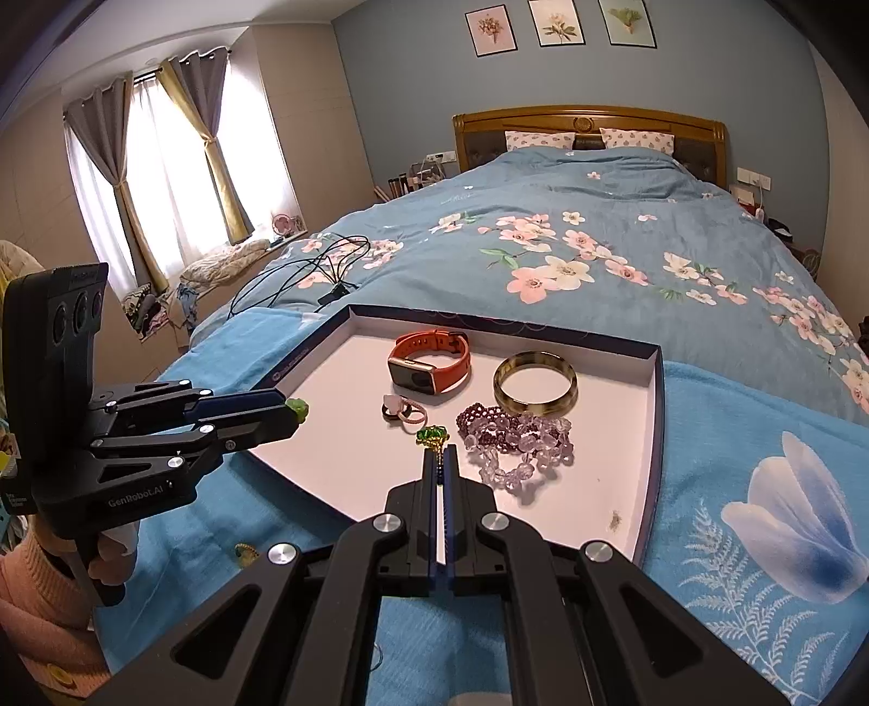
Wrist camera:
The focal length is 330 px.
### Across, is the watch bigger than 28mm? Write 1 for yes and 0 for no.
1

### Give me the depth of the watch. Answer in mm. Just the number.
248

